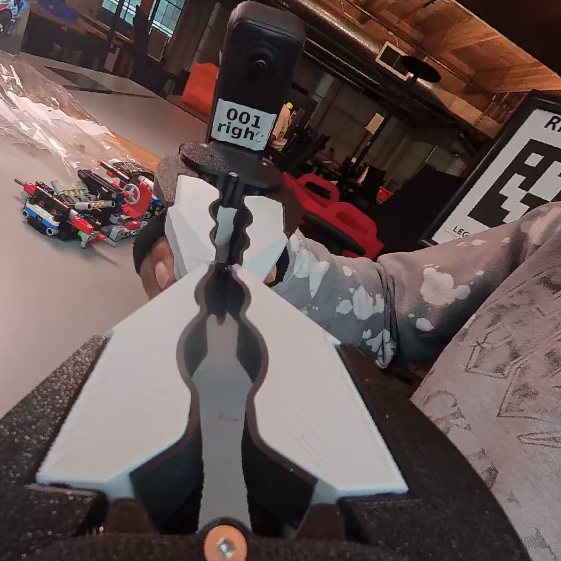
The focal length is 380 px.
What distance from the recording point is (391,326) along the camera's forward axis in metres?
0.465

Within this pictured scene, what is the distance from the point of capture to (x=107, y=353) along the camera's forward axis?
8.4 cm

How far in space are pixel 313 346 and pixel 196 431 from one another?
37mm

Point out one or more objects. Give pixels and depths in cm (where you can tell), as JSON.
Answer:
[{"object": "clear plastic bag", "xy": [6, 97]}, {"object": "half-built toy car", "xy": [89, 209], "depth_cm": 37.4}]

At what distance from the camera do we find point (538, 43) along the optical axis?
404.6cm

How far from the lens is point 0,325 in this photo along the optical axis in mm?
228

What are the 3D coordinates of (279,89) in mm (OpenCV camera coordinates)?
(-3, -116, 244)

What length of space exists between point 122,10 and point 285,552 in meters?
5.717

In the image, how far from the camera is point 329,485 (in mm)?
63

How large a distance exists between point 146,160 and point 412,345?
53.5 centimetres

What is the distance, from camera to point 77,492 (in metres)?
0.056

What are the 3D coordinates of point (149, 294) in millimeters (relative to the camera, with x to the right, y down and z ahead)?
(-78, 9, 213)

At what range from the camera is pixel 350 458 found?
6.8 cm

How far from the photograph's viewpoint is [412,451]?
72 mm
